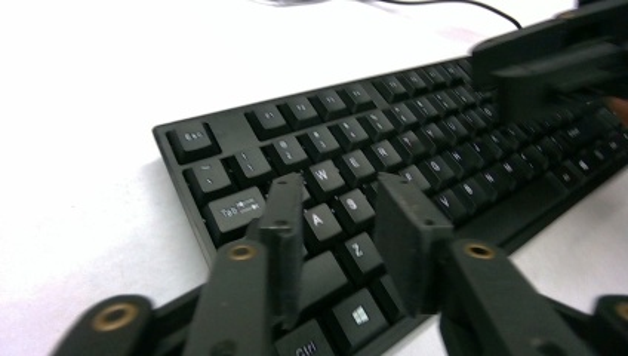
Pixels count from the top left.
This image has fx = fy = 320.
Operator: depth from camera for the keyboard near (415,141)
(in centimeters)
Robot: Its depth is about 17.7 cm.
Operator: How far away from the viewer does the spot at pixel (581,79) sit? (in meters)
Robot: It's roughly 0.128 m from the lens.
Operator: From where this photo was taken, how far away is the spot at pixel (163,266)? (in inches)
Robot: Close to 5.1 in.
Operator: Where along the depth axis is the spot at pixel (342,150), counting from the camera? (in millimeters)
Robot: It's about 163 mm away.
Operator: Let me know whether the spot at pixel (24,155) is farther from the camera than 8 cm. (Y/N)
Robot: Y
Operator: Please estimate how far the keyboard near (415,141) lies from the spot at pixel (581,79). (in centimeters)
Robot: Looks like 7.4 cm.
